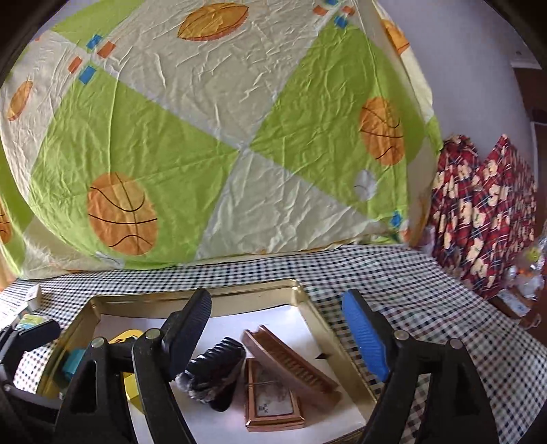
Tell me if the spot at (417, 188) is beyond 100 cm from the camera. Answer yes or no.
No
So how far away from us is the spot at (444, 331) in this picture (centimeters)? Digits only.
17.9
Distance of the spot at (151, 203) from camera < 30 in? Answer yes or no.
Yes
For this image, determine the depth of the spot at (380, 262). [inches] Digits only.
13.8
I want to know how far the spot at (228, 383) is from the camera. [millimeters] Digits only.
135
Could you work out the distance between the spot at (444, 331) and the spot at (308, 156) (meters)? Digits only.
0.356
